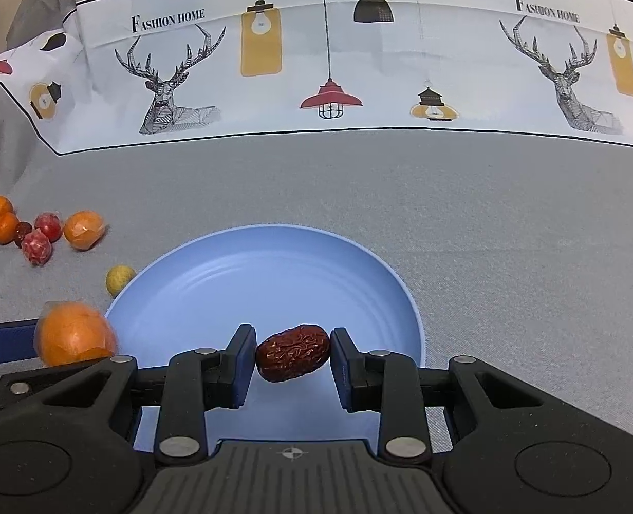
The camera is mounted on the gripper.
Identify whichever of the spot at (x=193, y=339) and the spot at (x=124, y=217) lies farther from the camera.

spot at (x=124, y=217)

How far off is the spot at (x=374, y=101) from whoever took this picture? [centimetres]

48.2

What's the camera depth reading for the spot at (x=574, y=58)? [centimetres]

45.5

